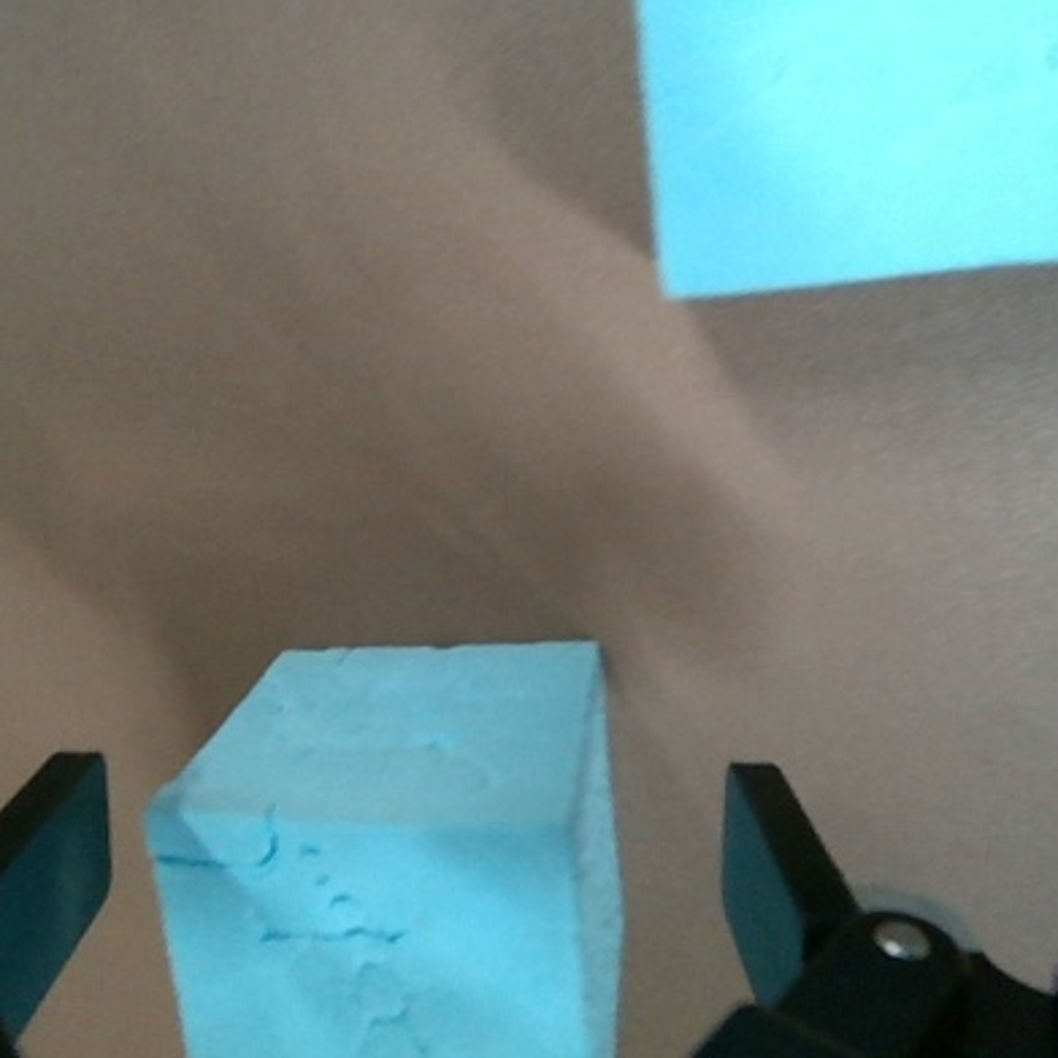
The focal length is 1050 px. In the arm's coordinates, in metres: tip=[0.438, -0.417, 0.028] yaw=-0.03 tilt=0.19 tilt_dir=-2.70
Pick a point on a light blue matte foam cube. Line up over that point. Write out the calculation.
Light blue matte foam cube: pixel (388, 869)
Where the gripper would land: (418, 816)
Gap right in the picture ~ 0.002 m
Gap up in the picture ~ 0.007 m (measured parallel to the ground, though from here the point appears below the landing spot)
Picture right, in the arm's axes = (cos(yaw), sin(yaw)) = (cos(-0.03), sin(-0.03)) = (1.000, -0.030)
Picture up, in the arm's axes = (-sin(yaw), cos(yaw)) = (0.030, 1.000)
Move = gap right * picture right + gap up * picture up = 0.002 * (1.000, -0.030) + 0.007 * (0.030, 1.000) = (0.002, 0.007) m
New position = tip + move = (0.438, -0.417) + (0.002, 0.007) = (0.440, -0.410) m
Distance to move = sqrt(0.002**2 + 0.007**2) = 0.007 m
Lined up to begin with (within 0.02 m)? 0.007 < 0.02, so yes
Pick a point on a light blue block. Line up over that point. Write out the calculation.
Light blue block: pixel (948, 4)
Where the gripper would land: (418, 816)
Gap right in the picture ~ 0.066 m
Gap up in the picture ~ 0.112 m
Picture right, in the arm's axes = (cos(yaw), sin(yaw)) = (cos(-0.03), sin(-0.03)) = (1.000, -0.030)
Picture up, in the arm's axes = (-sin(yaw), cos(yaw)) = (0.030, 1.000)
Move = gap right * picture right + gap up * picture up = 0.066 * (1.000, -0.030) + 0.112 * (0.030, 1.000) = (0.069, 0.110) m
New position = tip + move = (0.438, -0.417) + (0.069, 0.110) = (0.507, -0.307) m
Distance to move = sqrt(0.069**2 + 0.110**2) = 0.130 m
Lined up to begin with (within 0.02 m)? 0.130 >= 0.02, so no
